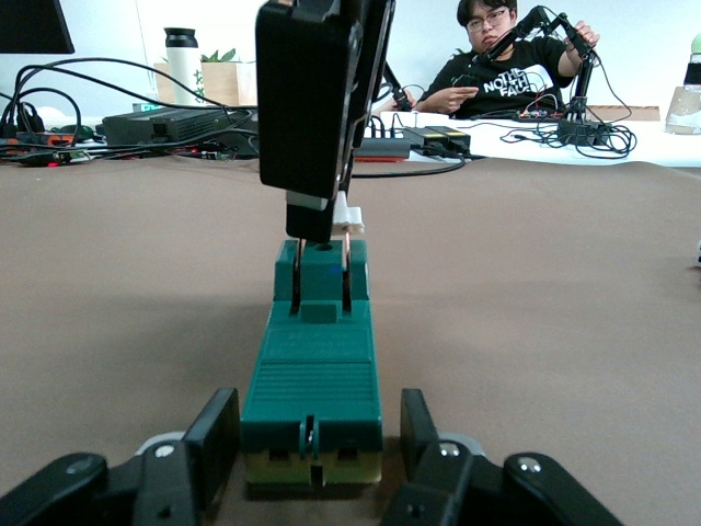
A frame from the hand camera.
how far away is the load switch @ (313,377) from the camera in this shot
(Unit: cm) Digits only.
14.2

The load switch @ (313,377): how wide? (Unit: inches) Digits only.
1.7

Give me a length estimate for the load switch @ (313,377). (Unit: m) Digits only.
0.100

